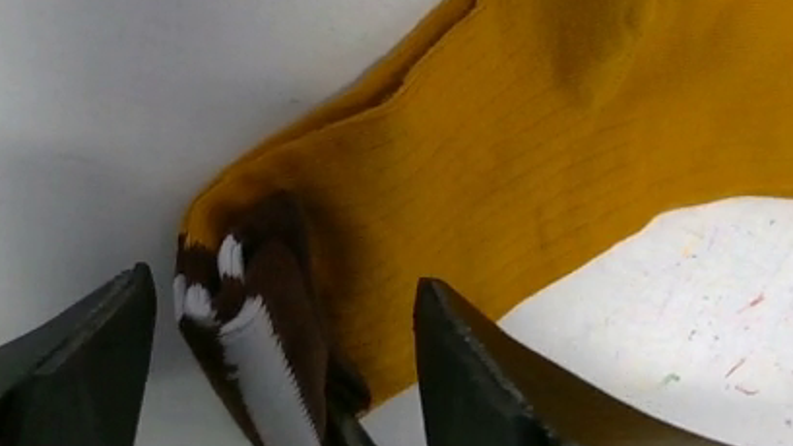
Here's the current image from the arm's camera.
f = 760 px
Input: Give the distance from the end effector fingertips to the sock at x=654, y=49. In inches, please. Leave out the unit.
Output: 4.3
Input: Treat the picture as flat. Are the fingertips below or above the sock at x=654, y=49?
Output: below
